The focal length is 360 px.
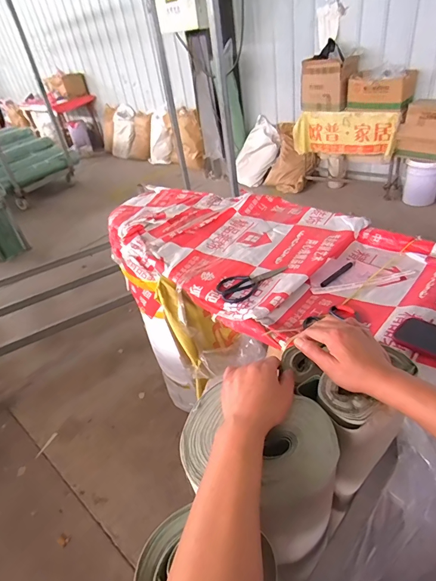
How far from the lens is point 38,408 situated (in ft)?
6.457

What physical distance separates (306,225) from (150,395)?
1.253m

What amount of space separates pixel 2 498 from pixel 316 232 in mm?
1726

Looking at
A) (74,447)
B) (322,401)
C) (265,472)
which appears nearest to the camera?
(265,472)

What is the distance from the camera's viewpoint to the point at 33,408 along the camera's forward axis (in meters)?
1.973

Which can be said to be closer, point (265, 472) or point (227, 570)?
point (227, 570)

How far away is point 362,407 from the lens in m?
0.432

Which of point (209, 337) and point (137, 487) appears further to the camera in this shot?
point (137, 487)

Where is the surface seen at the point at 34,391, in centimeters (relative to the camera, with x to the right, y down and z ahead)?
(-105.0, 58.1, 206.9)

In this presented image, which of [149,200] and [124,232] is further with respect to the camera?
[149,200]

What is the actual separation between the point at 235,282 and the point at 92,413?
1.354m

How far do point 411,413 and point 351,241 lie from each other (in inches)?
28.41

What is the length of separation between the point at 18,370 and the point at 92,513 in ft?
3.606

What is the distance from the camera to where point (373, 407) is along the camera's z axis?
16.93 inches

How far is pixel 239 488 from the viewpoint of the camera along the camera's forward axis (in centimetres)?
32.1

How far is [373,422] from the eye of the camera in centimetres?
42.1

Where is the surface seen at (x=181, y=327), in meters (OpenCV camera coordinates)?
(-0.103, 0.106, 1.033)

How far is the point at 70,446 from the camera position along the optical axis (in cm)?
172.4

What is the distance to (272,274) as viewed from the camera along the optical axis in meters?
0.967

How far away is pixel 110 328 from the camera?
2352 millimetres

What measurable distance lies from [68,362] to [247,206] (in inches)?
61.26

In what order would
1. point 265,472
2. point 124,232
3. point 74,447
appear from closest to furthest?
point 265,472, point 124,232, point 74,447

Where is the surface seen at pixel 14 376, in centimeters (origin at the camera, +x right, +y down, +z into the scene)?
(-122.8, 51.9, 219.2)
